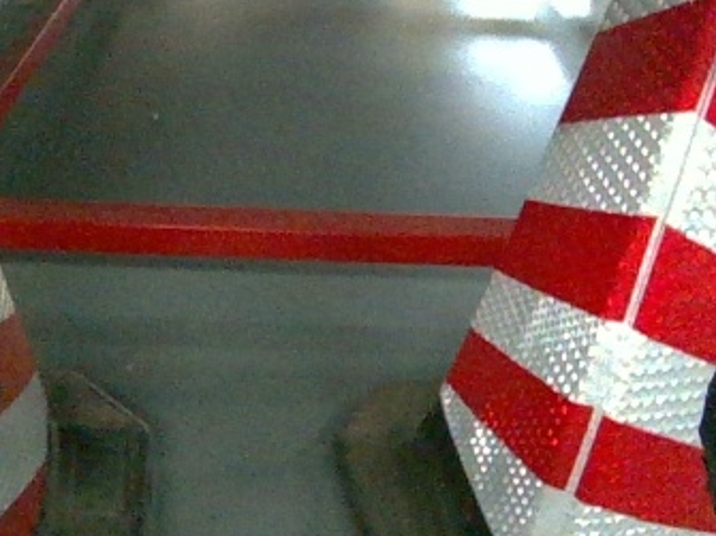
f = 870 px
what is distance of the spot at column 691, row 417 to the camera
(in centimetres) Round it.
About 56 centimetres.
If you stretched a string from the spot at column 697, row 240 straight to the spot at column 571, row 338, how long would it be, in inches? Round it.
About 4 inches.
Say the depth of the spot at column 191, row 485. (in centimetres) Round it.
About 76 centimetres.
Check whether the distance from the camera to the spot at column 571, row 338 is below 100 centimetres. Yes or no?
Yes.
